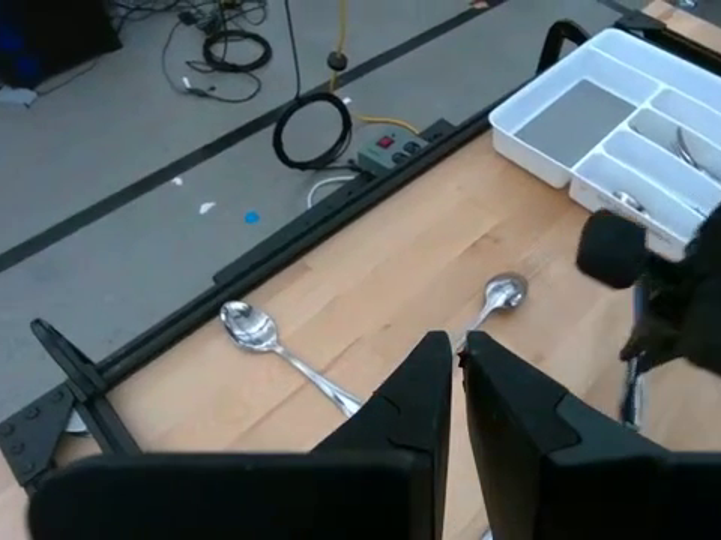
Which side would I find the spoon at (250,323) on relative to my fingers, left or right? Tell me briefly.
=> The answer is left.
Would the spoon at (250,323) remain out ahead of the end effector after it moves 0.2 m forward? Answer yes or no.
=> Yes.
